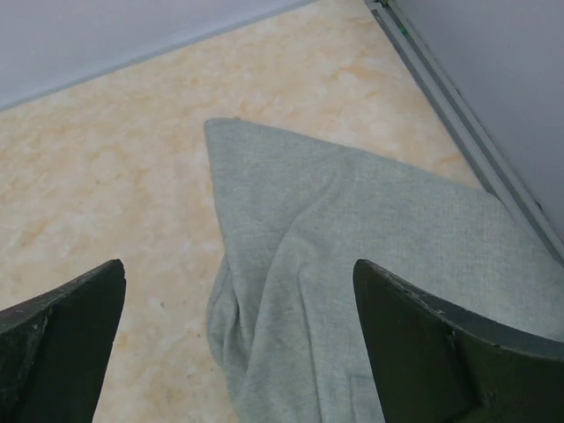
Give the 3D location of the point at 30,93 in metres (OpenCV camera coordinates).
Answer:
(-0.422, -0.198, 0.601)

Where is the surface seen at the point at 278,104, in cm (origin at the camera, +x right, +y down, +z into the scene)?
(-0.7, -14.6, 52.3)

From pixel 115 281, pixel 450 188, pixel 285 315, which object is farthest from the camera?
pixel 450 188

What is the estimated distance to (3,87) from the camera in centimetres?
58.9

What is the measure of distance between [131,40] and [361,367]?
576mm

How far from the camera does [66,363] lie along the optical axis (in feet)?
0.31

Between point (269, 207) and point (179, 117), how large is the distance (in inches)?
7.93

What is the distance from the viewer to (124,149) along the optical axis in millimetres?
521

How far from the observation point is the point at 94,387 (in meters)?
0.11

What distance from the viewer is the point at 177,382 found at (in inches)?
14.97

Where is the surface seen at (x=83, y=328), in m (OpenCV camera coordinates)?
(-0.057, 0.033, 0.103)

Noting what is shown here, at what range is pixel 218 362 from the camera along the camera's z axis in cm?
38.3

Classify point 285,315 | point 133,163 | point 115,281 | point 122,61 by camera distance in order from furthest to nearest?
point 122,61 → point 133,163 → point 285,315 → point 115,281

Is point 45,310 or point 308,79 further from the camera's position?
point 308,79

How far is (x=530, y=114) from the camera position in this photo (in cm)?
43.0

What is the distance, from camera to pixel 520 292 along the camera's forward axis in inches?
15.10

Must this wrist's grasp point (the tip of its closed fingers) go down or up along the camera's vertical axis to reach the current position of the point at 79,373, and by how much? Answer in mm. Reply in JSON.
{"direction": "down", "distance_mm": 24}

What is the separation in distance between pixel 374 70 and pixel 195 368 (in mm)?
436

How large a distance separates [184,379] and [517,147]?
452 millimetres

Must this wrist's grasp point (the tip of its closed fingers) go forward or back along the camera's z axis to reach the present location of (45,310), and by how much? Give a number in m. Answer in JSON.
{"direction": "back", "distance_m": 0.063}

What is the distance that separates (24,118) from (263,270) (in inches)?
18.72

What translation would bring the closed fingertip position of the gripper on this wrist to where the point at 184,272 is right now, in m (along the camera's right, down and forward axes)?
(-0.096, 0.049, 0.283)

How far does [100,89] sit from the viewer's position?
58.0cm

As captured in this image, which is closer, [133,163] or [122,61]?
[133,163]

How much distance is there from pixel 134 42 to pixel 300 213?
1.340 feet

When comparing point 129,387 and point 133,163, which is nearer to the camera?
point 129,387

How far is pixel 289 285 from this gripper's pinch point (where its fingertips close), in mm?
269
